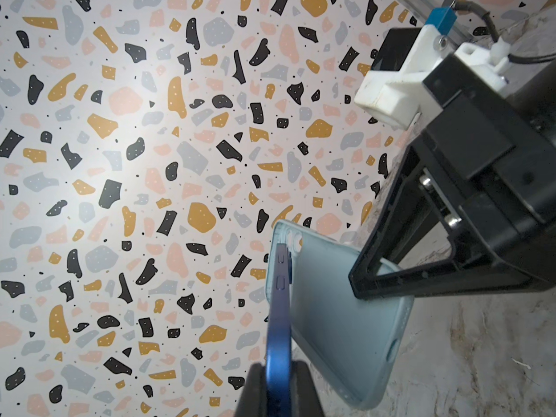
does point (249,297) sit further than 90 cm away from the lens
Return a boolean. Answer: False
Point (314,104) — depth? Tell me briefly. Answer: Approximately 67.2 cm.
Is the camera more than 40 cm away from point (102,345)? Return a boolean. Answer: True
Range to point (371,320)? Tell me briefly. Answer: Maybe 17.1 cm.
